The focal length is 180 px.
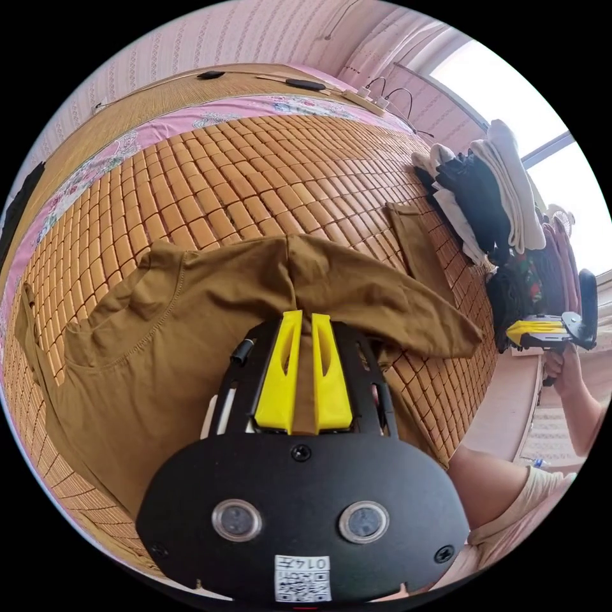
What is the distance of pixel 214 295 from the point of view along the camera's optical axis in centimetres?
17.5

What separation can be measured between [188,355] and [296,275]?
5.73 inches

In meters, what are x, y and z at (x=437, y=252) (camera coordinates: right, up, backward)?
(0.294, 0.135, -0.334)

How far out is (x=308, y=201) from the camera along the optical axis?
0.795 feet

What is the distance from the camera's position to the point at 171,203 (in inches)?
6.95

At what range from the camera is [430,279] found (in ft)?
0.99

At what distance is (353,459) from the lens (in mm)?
43

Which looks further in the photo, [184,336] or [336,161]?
[336,161]

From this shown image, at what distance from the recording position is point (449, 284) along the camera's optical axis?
0.33 metres

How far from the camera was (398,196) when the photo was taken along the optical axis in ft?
1.07

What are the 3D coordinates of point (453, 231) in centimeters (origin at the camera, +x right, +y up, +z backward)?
(41.8, 23.0, -38.6)

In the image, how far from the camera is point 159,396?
0.14m

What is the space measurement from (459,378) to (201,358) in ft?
1.55

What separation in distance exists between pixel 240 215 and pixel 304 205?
3.72 inches

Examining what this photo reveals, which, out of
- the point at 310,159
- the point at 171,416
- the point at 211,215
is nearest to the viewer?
the point at 171,416

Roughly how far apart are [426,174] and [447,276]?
319 mm

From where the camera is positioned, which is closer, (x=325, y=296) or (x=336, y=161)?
(x=325, y=296)

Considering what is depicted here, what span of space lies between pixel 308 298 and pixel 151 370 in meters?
0.20

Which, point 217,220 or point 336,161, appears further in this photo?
point 336,161

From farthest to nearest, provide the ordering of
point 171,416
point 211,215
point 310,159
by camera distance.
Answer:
point 310,159 → point 211,215 → point 171,416

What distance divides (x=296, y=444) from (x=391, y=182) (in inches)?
19.23

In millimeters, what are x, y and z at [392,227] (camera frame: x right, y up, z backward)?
(156, 156, -293)

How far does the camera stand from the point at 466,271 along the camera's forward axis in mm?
376
